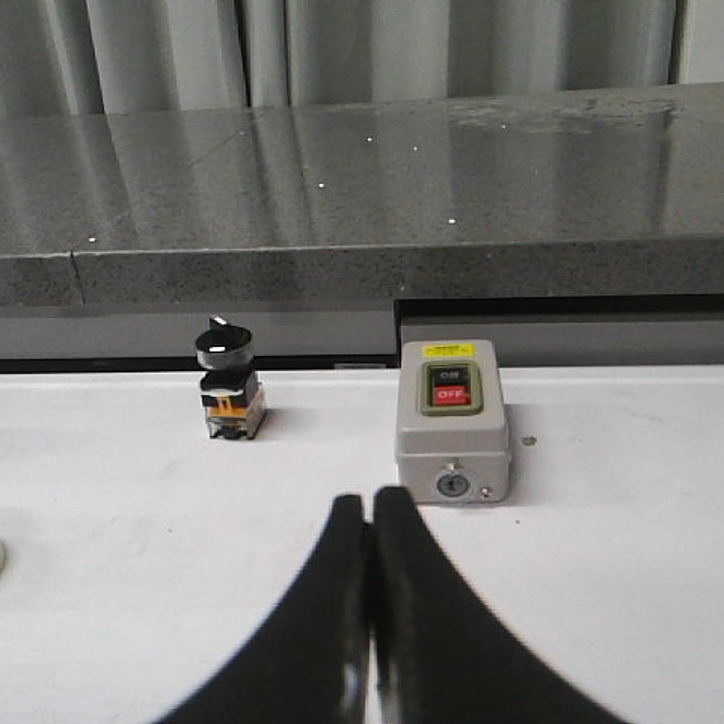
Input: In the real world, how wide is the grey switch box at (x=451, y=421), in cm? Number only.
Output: 5.5
